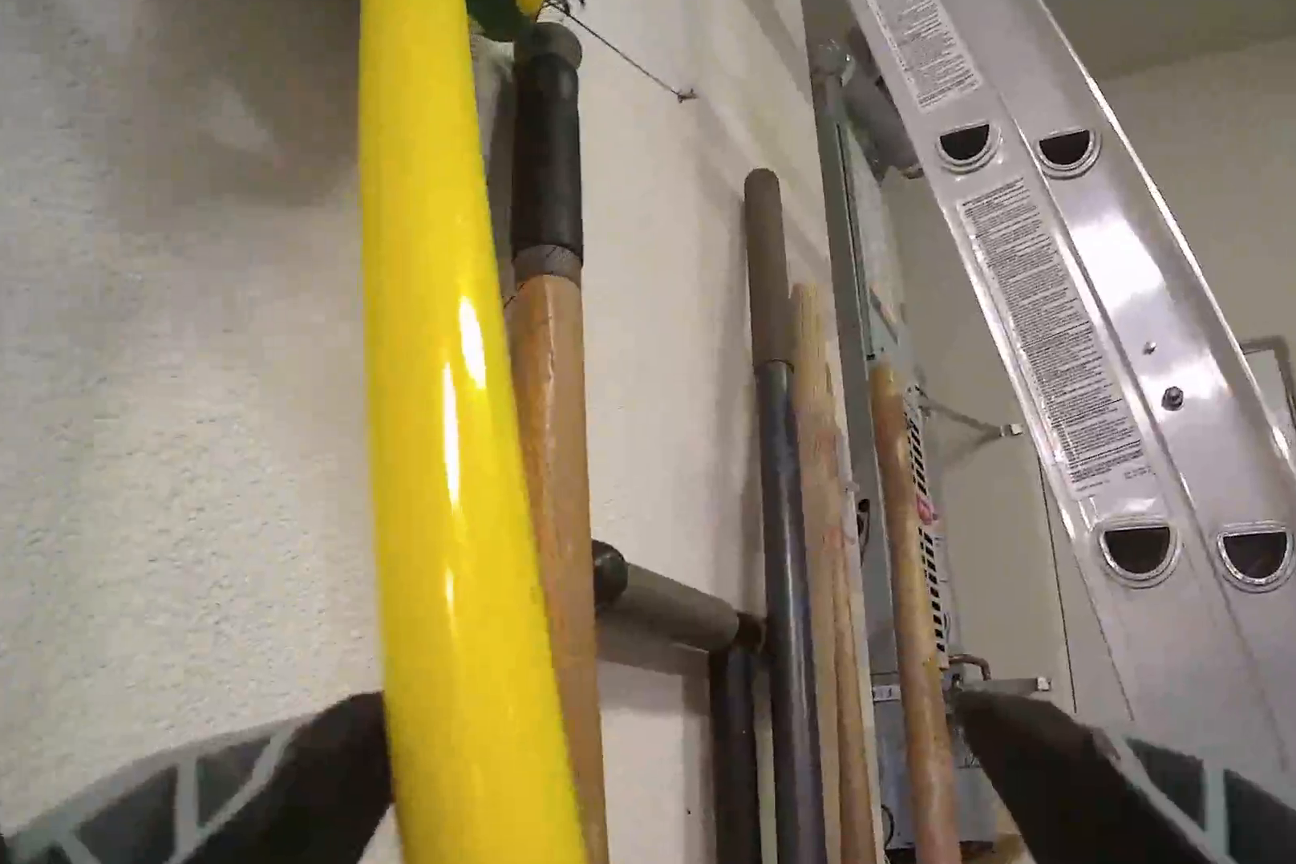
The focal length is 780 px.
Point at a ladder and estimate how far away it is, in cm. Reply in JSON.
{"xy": [1233, 636], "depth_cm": 39.5}
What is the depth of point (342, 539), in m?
0.285
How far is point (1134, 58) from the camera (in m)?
2.810
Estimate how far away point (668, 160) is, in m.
0.604
